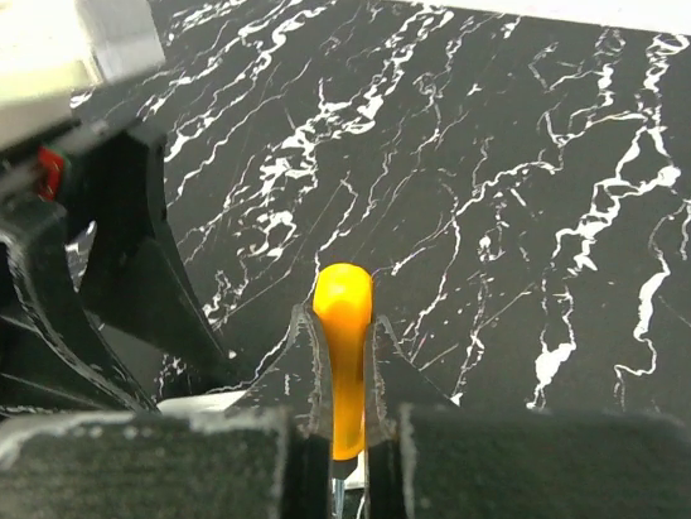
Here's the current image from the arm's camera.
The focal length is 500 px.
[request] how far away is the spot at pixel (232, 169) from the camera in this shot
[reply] The spot at pixel (232, 169) sits about 379 mm away.
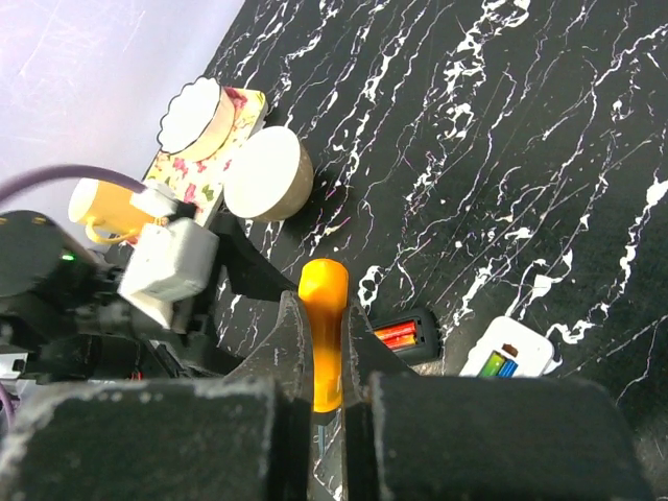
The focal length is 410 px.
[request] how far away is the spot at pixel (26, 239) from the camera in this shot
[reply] The spot at pixel (26, 239) sits about 241 mm away.
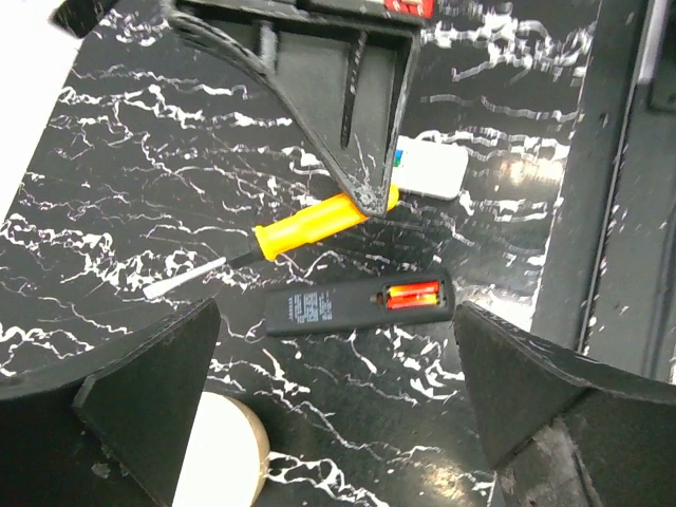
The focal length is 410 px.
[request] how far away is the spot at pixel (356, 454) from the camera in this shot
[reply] The spot at pixel (356, 454) sits about 367 mm away.
